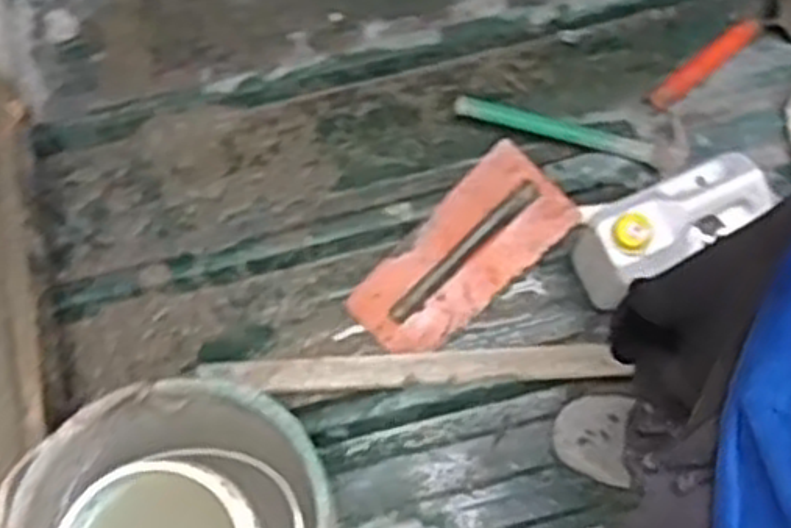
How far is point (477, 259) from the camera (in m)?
1.375
